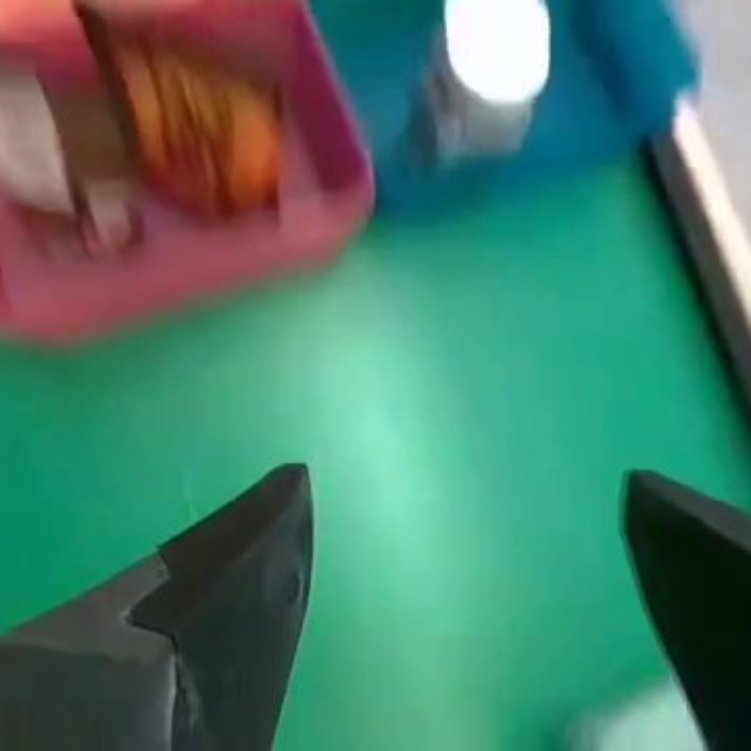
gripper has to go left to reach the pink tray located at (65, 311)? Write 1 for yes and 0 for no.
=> 1
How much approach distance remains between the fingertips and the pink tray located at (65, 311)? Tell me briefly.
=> Roughly 0.183 m.
